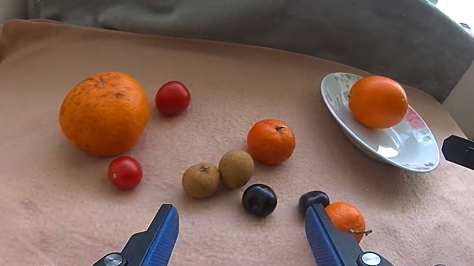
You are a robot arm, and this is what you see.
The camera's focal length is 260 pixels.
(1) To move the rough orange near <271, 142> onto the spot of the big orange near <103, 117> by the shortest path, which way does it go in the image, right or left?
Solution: Left.
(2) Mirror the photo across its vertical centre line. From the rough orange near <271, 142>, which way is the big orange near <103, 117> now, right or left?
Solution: Right.
